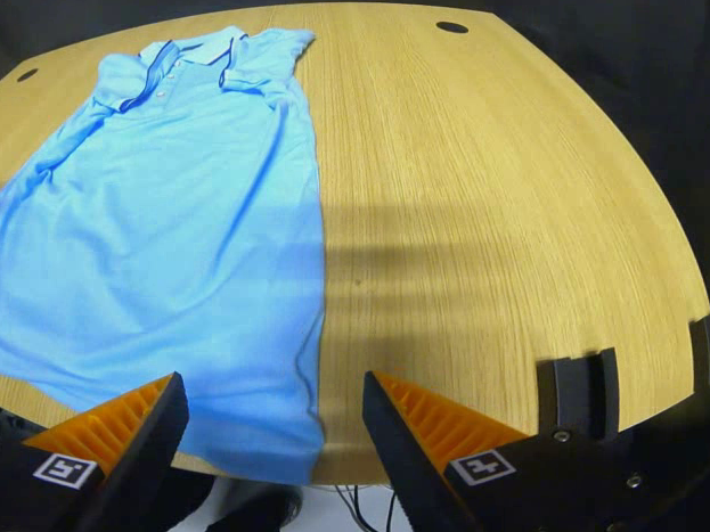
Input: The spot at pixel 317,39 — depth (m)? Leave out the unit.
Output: 0.417
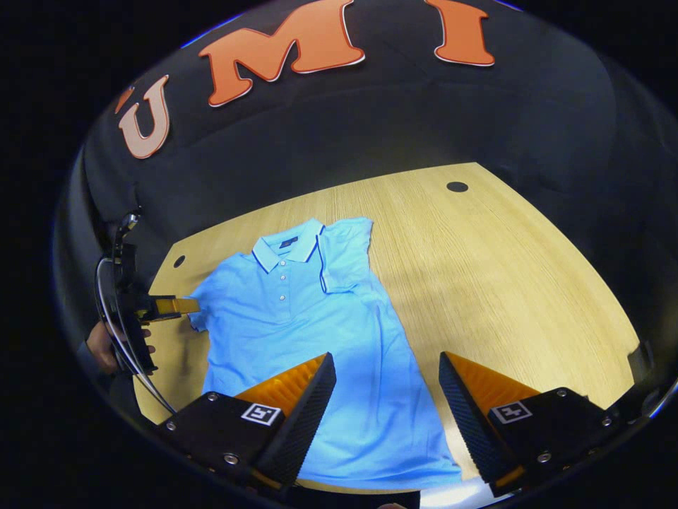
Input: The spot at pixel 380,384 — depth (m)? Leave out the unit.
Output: 0.230
